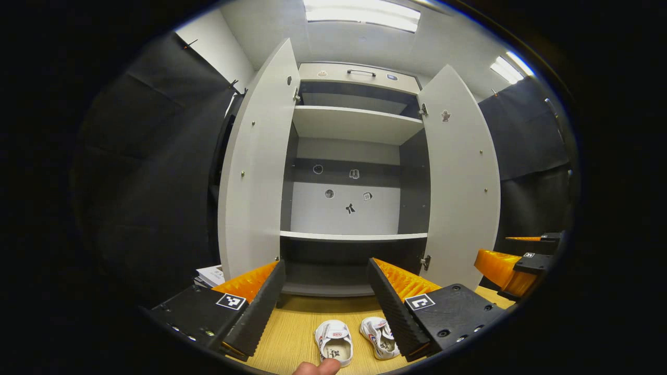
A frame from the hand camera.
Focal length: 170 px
Measured from the camera, the spot at pixel (319, 94) is 23 inches away.
Measured from the camera, the spot at pixel (448, 108) is 14 inches away.
Measured from the camera, the spot at pixel (333, 251) is 26 inches away.
Measured from the camera, the spot at pixel (426, 98) is 18 inches away.
Measured from the camera, the spot at pixel (408, 284) is 3 inches away.
Measured from the camera, the spot at pixel (386, 295) is 3 inches away.
The scene depth at the spot at pixel (396, 216) is 29 inches.
The spot at pixel (408, 284) lies at a distance from the spot at pixel (396, 216) of about 28 inches.
